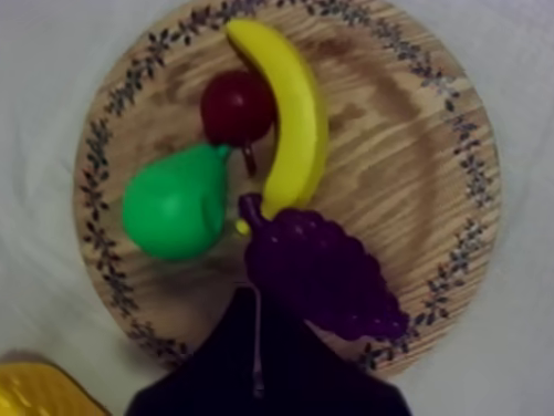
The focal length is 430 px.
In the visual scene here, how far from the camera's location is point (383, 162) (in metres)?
0.303

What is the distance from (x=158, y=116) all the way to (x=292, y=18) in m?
0.129

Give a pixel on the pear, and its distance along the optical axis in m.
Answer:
[170,205], 0.258 m

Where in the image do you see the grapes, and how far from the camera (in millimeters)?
[323,271], 257 millimeters

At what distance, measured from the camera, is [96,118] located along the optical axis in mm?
318

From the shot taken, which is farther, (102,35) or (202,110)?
(102,35)

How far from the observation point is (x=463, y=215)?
0.288 metres

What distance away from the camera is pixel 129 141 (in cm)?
31.9

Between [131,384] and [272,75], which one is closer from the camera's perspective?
[272,75]

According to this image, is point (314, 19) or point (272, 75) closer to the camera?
point (272, 75)

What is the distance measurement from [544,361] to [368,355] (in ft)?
0.515

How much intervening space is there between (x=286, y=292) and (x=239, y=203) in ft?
0.216

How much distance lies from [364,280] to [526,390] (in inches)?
7.48

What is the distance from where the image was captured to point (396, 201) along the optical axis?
301mm

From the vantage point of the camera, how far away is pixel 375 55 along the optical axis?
0.299 metres

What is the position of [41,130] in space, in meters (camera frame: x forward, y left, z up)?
(0.337, 0.209, 0.071)

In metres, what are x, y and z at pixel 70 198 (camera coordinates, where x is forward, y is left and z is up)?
(0.332, 0.174, 0.008)

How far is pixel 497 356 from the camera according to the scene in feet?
0.956

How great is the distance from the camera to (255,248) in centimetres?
26.7
